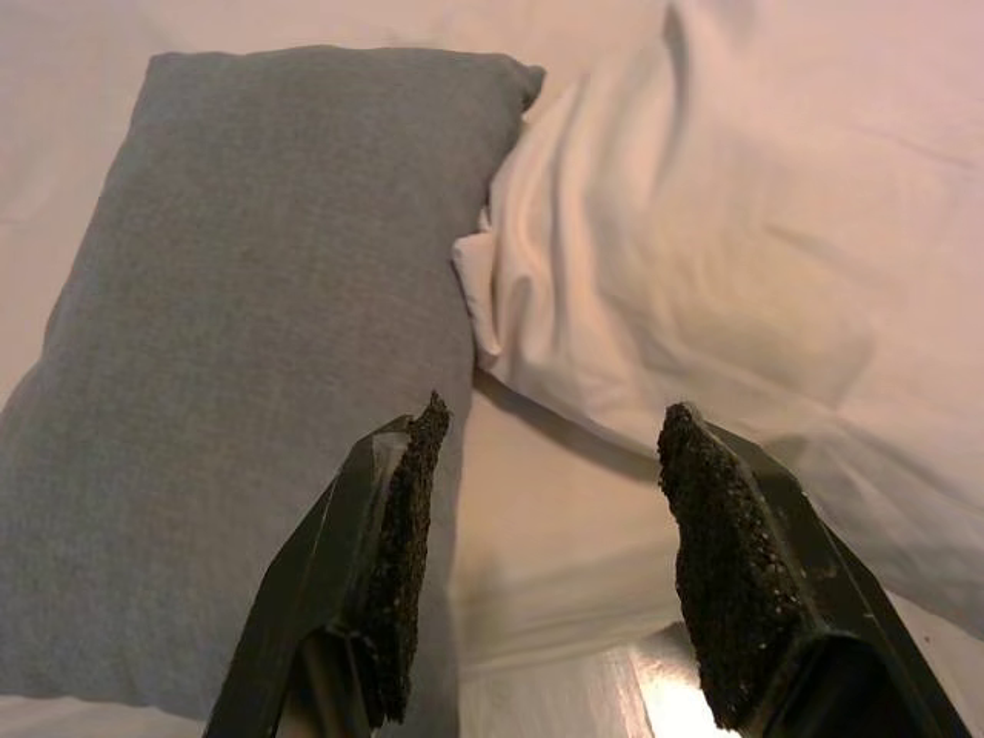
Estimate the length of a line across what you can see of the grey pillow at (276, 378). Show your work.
True size ≈ 19.9 cm
Edges: (42, 347), (470, 404)
Size in pixels = √((470 - 42)² + (404 - 347)²) = 432 px
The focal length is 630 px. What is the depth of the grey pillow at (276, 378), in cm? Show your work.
Distance from the camera = focal length · true size / size in pixels = 630 · 19.9 / 432 = 29.0 cm
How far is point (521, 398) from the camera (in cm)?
36.8
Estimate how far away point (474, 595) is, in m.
0.33
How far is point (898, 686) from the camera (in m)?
0.06
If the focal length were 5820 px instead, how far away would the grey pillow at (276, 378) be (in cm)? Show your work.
Distance from the camera = focal length · true size / size in pixels = 5820 · 19.9 / 432 = 268.1 cm
